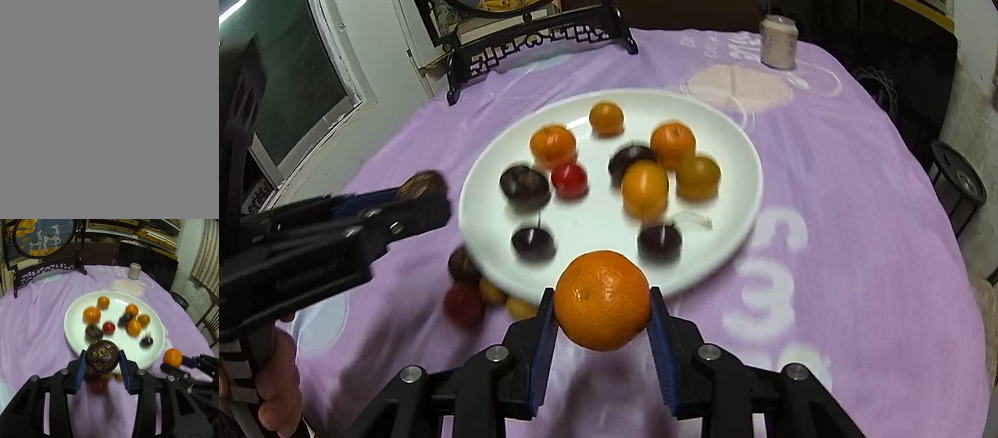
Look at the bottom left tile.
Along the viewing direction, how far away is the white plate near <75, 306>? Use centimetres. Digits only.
26
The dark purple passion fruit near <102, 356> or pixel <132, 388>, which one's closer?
pixel <132, 388>
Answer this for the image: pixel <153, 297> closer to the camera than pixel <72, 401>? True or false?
false
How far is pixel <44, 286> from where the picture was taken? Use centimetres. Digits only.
37
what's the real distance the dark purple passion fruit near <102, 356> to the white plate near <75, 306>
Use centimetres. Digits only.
20
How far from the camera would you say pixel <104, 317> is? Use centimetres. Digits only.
29
